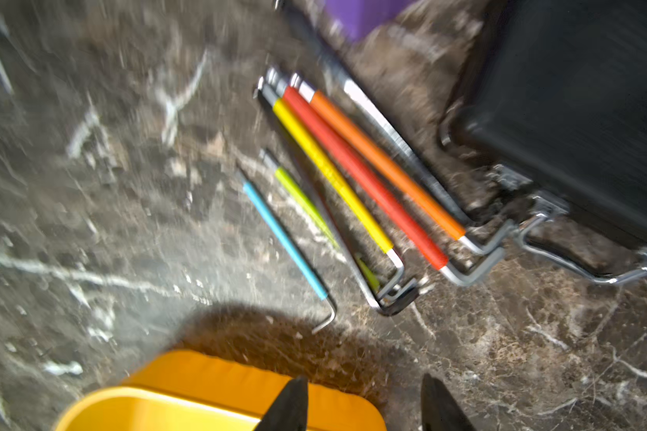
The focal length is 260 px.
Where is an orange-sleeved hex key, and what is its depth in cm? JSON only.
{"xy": [326, 109], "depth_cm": 20.2}
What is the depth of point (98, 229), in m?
0.216
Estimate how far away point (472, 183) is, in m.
0.227
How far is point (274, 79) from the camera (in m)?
0.206
